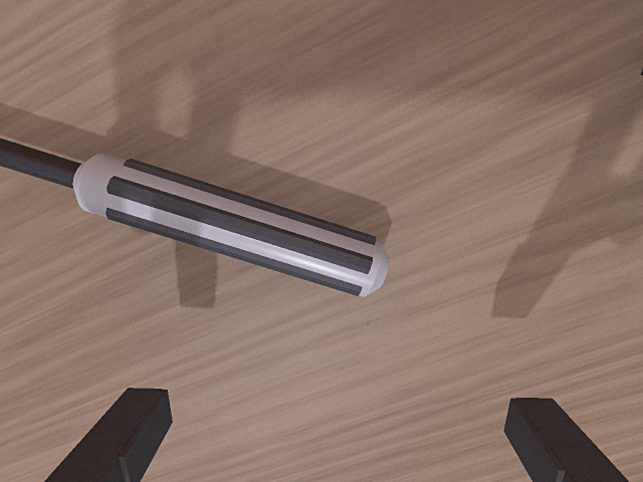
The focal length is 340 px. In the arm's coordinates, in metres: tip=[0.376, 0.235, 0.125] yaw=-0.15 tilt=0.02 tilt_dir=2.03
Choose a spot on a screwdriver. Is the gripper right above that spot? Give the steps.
Screwdriver: at (212, 218)
Going straight down, the gripper lands at: (336, 347)
Error right in the image ≈ -0.029 m
Error up in the image ≈ 0.044 m
Image right, in the arm's axes = (cos(yaw), sin(yaw)) = (cos(-0.15), sin(-0.15)) = (0.989, -0.149)
Image up, in the arm's axes = (-sin(yaw), cos(yaw)) = (0.149, 0.989)
Move = error right × image right + error up × image up = -0.029 × (0.989, -0.149) + 0.044 × (0.149, 0.989) = (-0.022, 0.048) m
Target = tip + move = (0.376, 0.235) + (-0.022, 0.048) = (0.354, 0.283) m
Length of the move = √((-0.022)² + 0.048²) = 0.053 m
Lined up (within 0.02 m)? 0.053 ≥ 0.02, so no
